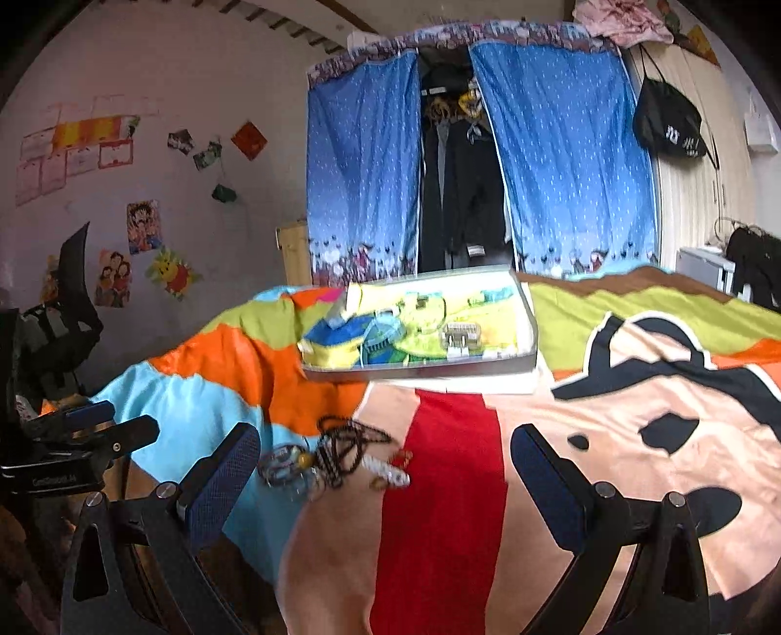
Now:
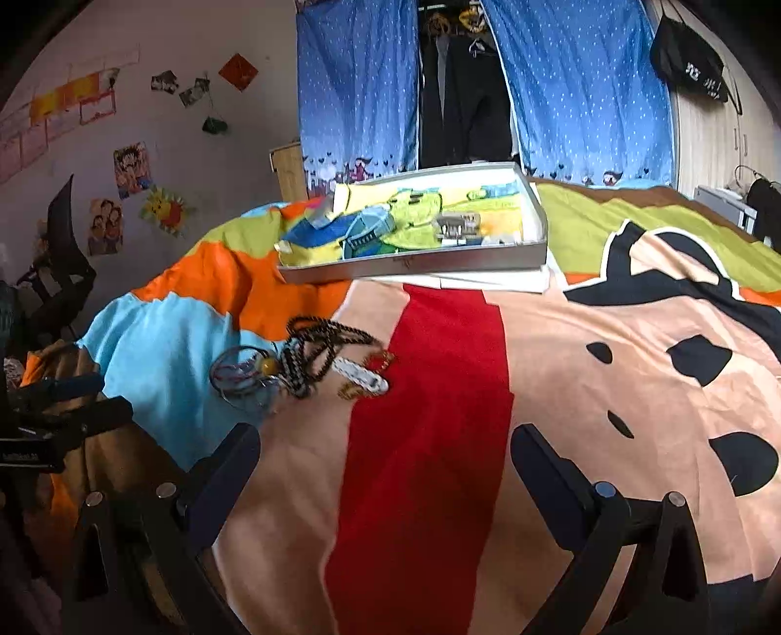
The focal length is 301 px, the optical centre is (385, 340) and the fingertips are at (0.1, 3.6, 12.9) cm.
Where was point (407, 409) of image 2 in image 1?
[424, 497]
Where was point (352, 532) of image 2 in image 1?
[388, 594]
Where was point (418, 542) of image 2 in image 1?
[439, 598]
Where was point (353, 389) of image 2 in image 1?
[381, 482]
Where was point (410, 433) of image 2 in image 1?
[429, 517]
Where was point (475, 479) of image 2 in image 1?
[478, 554]
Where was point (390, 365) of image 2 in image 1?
[410, 462]
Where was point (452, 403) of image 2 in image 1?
[459, 492]
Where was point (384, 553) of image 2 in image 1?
[414, 607]
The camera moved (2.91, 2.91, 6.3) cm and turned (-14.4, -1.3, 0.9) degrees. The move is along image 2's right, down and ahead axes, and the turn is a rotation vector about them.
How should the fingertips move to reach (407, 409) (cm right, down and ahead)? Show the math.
Match in image 1: (424, 497)
Lens distortion: too large to triangulate
Depth ≈ 21.2 cm
Right of the camera = (x - centre x) · depth / focal length = (407 - 385) · 21.2 / 301 = 1.5 cm
Down from the camera = (y - centre y) · depth / focal length = (409 - 340) · 21.2 / 301 = 4.9 cm
From the fingertips = (right, down, depth) - fingertips = (1.5, 4.9, 21.2) - (0.1, 3.6, 12.9) = (1.4, 1.3, 8.3) cm
Between the fingers? no
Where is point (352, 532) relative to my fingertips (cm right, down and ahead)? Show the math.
Match in image 1: (388, 594)
Lens distortion: too large to triangulate
Depth ≈ 15.2 cm
Right of the camera ≈ -2.0 cm
Down from the camera ≈ 11.5 cm
From the fingertips = (right, down, depth) - fingertips = (-2.0, 11.5, 15.2) - (0.1, 3.6, 12.9) = (-2.1, 7.9, 2.3) cm
Between the fingers? no
